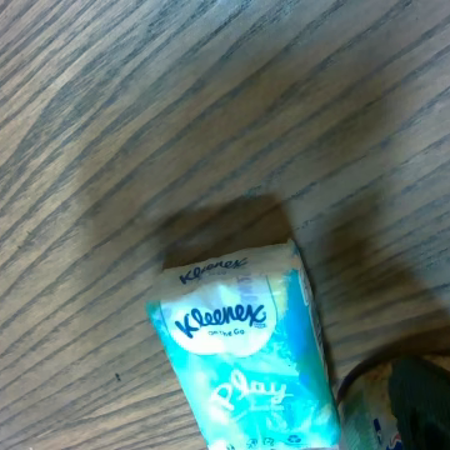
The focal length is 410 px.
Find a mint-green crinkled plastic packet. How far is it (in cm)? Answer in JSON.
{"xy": [230, 310], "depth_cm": 12.8}
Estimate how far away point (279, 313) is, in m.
0.126
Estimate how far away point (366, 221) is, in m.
0.138
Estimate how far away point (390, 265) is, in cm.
14.3
